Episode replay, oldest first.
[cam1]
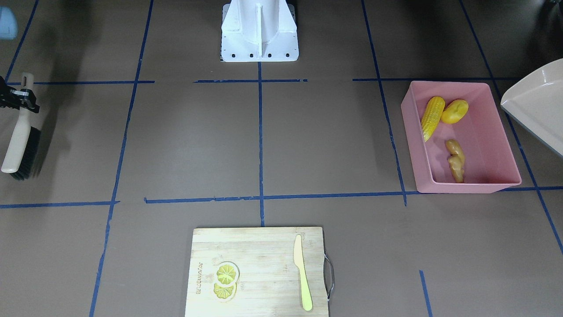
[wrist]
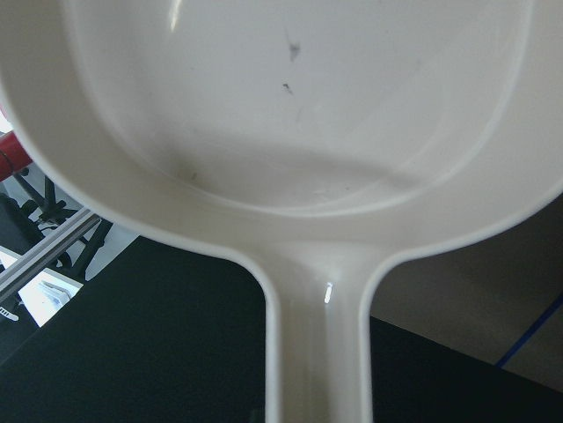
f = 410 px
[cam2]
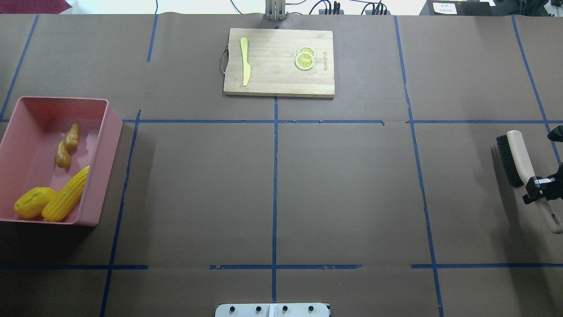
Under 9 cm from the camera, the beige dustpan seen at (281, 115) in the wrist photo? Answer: No
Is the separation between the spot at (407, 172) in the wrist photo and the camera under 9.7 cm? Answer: No
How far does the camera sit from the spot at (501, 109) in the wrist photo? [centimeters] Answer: 16.2
